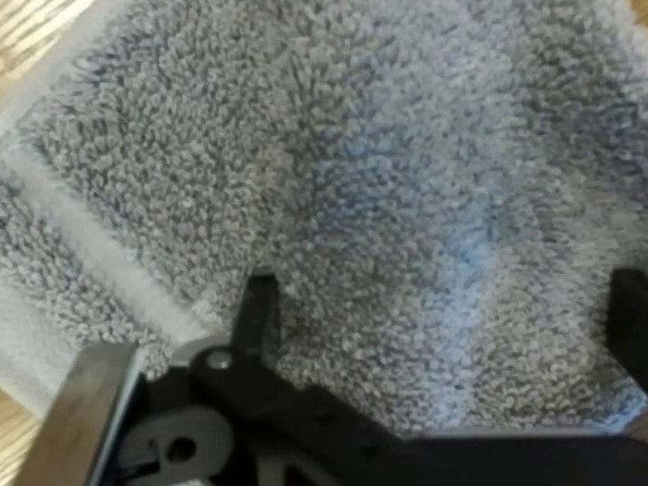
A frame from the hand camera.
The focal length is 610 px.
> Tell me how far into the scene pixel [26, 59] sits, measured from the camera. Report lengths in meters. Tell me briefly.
Roughly 0.161 m from the viewpoint.
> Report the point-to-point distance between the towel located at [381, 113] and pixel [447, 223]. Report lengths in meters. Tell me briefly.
Estimated: 0.034 m.
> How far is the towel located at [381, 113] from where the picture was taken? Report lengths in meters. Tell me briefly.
The depth is 0.148 m.
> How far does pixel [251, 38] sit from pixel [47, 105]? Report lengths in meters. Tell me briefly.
I get 0.052 m.
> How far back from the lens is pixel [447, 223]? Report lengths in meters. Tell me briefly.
Roughly 0.158 m from the viewpoint.
